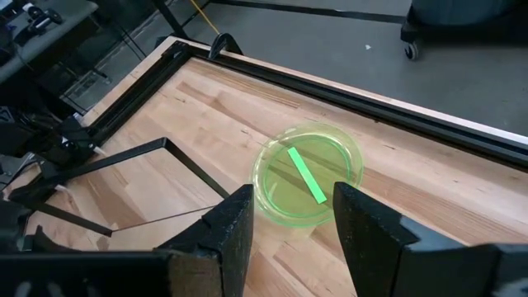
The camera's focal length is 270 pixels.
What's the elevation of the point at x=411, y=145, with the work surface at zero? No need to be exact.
0 inches.
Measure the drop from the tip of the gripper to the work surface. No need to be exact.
9 inches.
